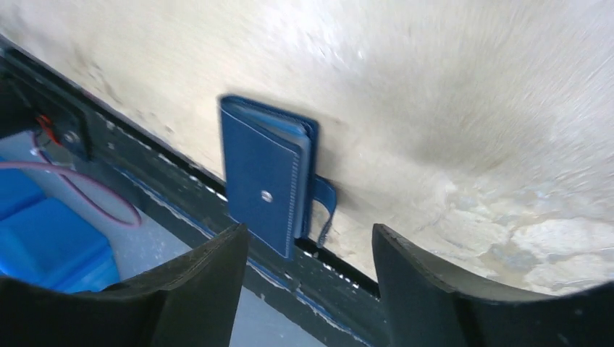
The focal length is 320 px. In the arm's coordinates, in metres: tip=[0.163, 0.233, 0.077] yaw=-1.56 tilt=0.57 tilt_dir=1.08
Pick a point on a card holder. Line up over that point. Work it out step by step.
Card holder: pixel (276, 186)
Where the gripper would land: (360, 172)
Offset right in the image: about -0.047 m
Offset up in the image: about -0.012 m
Image right, in the arm's axes = (cos(yaw), sin(yaw)) = (cos(-1.56), sin(-1.56)) = (0.011, -1.000)
Image up, in the arm's axes = (-sin(yaw), cos(yaw)) = (1.000, 0.011)
Move = offset right * image right + offset up * image up = -0.047 * (0.011, -1.000) + (-0.012) * (1.000, 0.011) = (-0.013, 0.047) m
Goal = tip + move = (0.163, 0.233) + (-0.013, 0.047) = (0.150, 0.280) m
Length of the move = sqrt((-0.013)^2 + 0.047^2) = 0.049 m
Lined up before moving (within 0.02 m)? 0.049 >= 0.02, so no
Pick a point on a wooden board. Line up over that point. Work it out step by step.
Wooden board: pixel (455, 90)
Where the gripper would land: (360, 172)
Offset right in the image: about 0.044 m
Offset up in the image: about 0.059 m
Image right, in the arm's axes = (cos(yaw), sin(yaw)) = (cos(-1.56), sin(-1.56)) = (0.011, -1.000)
Image up, in the arm's axes = (-sin(yaw), cos(yaw)) = (1.000, 0.011)
Move = offset right * image right + offset up * image up = 0.044 * (0.011, -1.000) + 0.059 * (1.000, 0.011) = (0.059, -0.043) m
Goal = tip + move = (0.163, 0.233) + (0.059, -0.043) = (0.222, 0.190) m
Length of the move = sqrt(0.059^2 + (-0.043)^2) = 0.073 m
Lined up before moving (within 0.02 m)? 0.073 >= 0.02, so no
